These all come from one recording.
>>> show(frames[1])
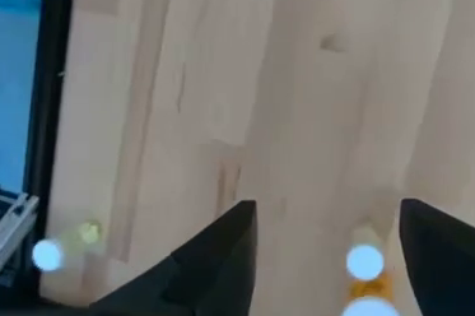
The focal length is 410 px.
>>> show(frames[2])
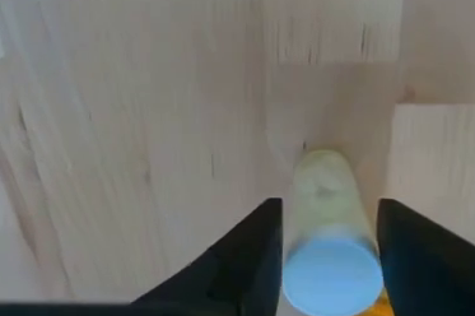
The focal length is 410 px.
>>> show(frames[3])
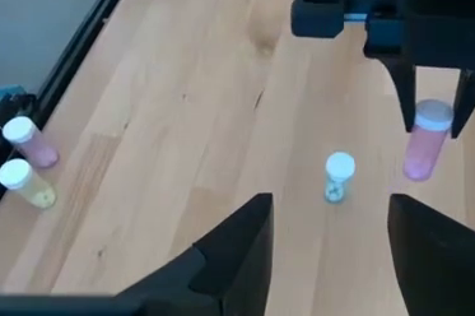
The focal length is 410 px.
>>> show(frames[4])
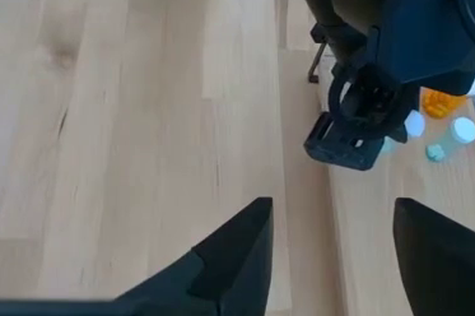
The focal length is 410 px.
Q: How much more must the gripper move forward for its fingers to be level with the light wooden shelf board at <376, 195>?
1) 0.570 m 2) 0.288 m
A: 2)
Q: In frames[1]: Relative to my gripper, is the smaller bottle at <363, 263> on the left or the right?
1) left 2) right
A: 2)
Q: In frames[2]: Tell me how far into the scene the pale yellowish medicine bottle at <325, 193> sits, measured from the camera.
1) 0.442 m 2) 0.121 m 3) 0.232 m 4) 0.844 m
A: 2)
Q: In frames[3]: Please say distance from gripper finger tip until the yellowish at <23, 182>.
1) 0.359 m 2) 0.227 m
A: 1)
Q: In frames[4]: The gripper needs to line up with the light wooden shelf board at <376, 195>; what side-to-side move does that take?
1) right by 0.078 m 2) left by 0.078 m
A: 1)
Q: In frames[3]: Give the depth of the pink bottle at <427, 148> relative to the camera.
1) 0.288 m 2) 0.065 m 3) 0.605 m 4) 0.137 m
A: 1)
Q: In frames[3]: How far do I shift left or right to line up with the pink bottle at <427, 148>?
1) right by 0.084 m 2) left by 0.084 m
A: 1)
